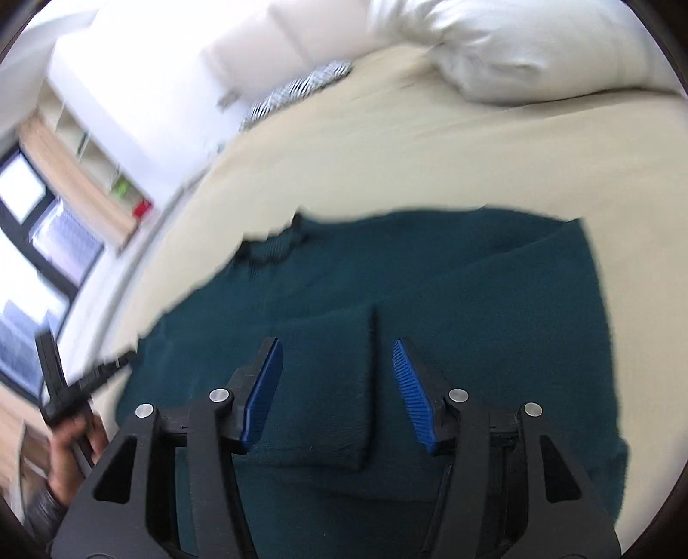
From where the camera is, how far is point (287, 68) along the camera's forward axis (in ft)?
3.83

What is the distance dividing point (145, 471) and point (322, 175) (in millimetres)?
397

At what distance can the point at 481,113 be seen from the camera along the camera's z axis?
289 millimetres

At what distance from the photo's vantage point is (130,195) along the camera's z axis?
5.564ft

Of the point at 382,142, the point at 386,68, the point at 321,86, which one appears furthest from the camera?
the point at 321,86

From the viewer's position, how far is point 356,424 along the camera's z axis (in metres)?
0.15

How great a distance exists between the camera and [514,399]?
11.1cm

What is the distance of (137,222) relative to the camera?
181.3 centimetres

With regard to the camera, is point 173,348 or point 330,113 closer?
point 173,348

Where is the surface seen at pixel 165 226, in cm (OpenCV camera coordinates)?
(-108.0, -33.2, 142.3)

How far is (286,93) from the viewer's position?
1045mm

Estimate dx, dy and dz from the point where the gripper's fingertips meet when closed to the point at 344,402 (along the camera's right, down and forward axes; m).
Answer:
(0.004, 0.044, 0.032)

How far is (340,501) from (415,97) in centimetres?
62.0

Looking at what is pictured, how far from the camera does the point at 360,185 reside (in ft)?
1.03

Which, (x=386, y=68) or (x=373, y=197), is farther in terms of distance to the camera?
(x=386, y=68)

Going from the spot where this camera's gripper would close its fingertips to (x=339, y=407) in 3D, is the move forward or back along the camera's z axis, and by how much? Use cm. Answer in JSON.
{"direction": "forward", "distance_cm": 3.1}

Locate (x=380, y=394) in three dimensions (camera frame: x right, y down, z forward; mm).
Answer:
(28, 71, 154)

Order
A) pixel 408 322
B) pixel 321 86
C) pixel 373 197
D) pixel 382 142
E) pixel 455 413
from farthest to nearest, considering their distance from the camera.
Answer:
1. pixel 321 86
2. pixel 382 142
3. pixel 373 197
4. pixel 408 322
5. pixel 455 413

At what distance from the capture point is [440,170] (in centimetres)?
25.8

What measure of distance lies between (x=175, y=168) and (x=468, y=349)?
207.7 centimetres

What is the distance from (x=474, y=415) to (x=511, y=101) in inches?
15.65

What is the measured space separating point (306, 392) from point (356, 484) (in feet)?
0.25

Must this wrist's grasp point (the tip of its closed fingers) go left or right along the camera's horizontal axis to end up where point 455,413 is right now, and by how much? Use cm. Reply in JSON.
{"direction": "right", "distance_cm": 3.6}

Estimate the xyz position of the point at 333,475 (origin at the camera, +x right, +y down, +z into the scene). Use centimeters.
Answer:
(-0.2, 12.1, 13.3)

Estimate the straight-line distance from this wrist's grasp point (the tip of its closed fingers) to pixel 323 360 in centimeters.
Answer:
6.3

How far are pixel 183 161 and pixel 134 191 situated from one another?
1.843 ft
